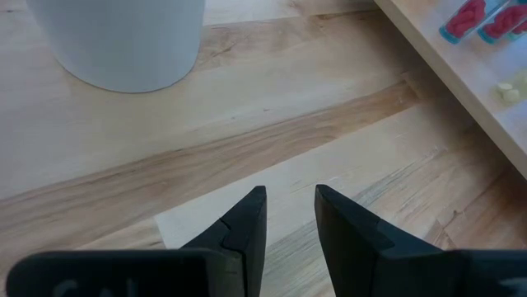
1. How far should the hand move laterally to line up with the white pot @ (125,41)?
left: 7.9 cm
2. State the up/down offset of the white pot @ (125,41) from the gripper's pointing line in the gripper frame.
up: 6.1 cm
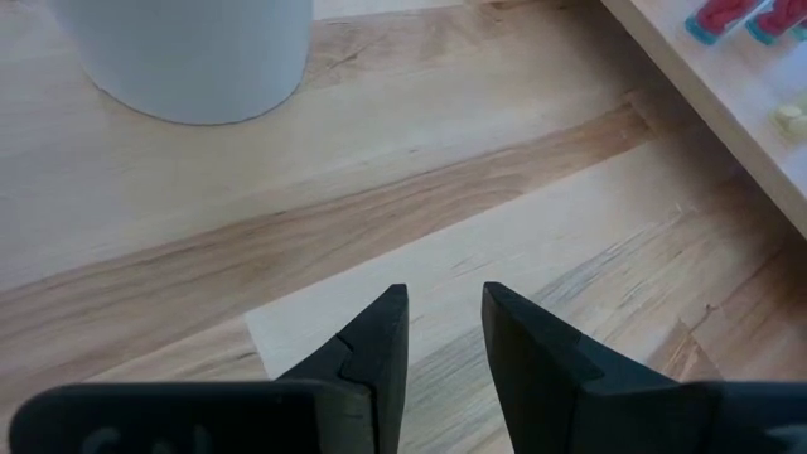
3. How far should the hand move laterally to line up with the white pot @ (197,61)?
left: 7.9 cm
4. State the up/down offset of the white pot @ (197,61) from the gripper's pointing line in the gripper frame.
up: 6.2 cm
